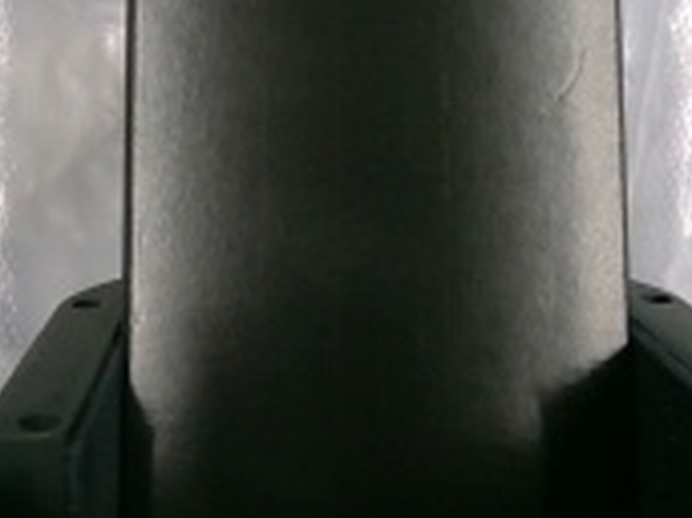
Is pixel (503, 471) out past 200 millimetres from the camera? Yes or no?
no
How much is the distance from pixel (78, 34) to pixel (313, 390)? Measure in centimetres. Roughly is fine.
8 centimetres
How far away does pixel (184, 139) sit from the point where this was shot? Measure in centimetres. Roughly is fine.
8 centimetres
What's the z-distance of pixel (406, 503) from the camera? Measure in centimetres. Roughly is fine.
7 centimetres
